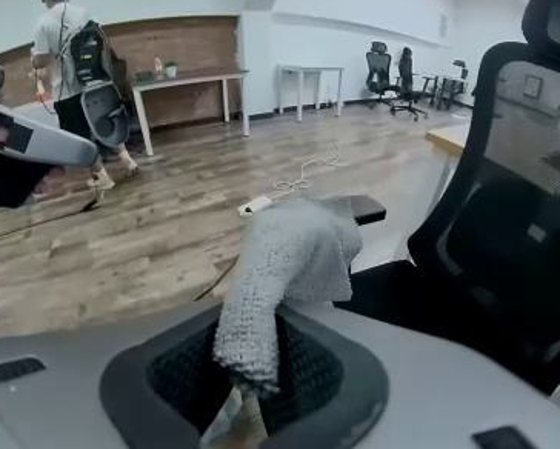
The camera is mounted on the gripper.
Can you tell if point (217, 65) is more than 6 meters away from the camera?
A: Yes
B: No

B

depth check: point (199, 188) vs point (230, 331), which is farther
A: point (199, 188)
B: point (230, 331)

A

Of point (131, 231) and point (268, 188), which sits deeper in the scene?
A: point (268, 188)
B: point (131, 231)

A

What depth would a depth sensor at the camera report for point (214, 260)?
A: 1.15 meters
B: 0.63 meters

A

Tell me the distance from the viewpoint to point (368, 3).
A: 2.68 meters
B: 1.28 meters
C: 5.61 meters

A

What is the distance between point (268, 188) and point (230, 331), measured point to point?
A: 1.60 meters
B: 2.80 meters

A

